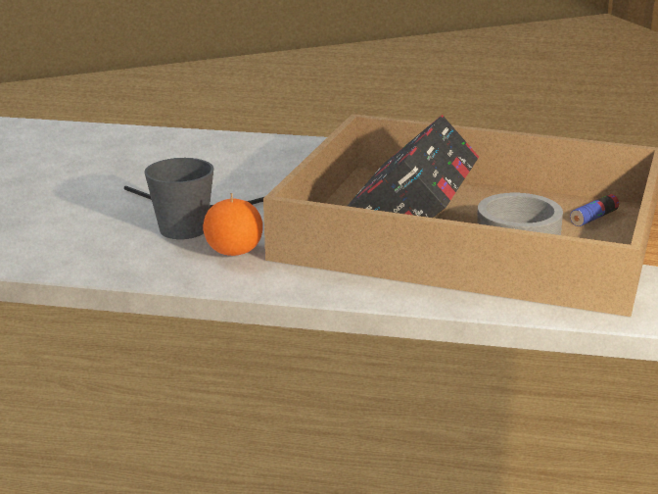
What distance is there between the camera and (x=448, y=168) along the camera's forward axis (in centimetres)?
122.9

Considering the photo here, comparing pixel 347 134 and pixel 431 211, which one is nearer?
pixel 431 211

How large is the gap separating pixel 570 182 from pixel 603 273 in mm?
301

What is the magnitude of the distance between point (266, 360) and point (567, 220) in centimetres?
129.3

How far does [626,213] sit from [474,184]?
19.8 centimetres

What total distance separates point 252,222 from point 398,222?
0.556ft

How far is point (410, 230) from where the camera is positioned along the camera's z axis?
1149 mm

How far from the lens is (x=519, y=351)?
99.16 inches

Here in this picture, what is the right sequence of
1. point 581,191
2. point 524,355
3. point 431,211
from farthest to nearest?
point 524,355, point 581,191, point 431,211

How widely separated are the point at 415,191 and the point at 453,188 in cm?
5.7

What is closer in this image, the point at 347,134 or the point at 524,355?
the point at 347,134

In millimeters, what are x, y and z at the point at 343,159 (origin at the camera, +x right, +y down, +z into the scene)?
(18, -113, 1410)

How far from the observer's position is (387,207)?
46.95 inches

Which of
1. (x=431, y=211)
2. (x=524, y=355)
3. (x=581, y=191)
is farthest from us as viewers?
(x=524, y=355)

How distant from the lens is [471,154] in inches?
50.88

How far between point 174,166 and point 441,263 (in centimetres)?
35.7

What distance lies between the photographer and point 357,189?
4.599 ft

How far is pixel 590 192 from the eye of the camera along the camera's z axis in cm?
137.0

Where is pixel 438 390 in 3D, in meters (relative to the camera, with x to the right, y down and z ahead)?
(0.237, 0.311, 2.375)

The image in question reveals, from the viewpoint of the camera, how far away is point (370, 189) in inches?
46.88

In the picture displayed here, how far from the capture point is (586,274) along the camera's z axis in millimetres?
1101

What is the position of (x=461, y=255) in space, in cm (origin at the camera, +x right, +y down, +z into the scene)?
(13.8, 0.9, 114.0)
